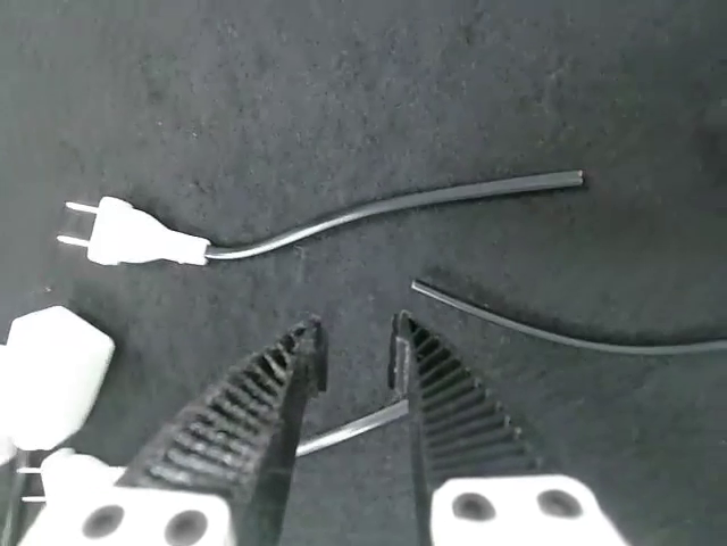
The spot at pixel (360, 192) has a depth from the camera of 0.170 m.
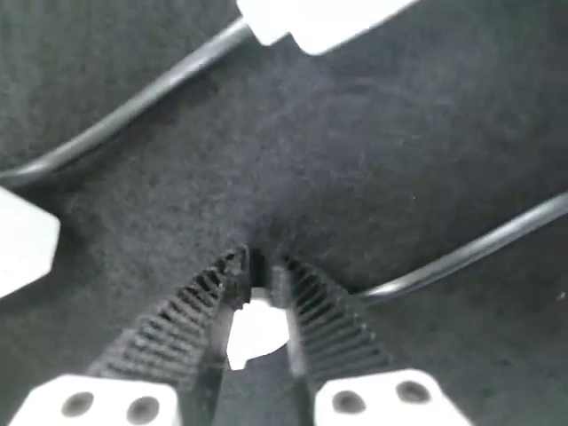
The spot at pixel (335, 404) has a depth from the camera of 0.074 m.
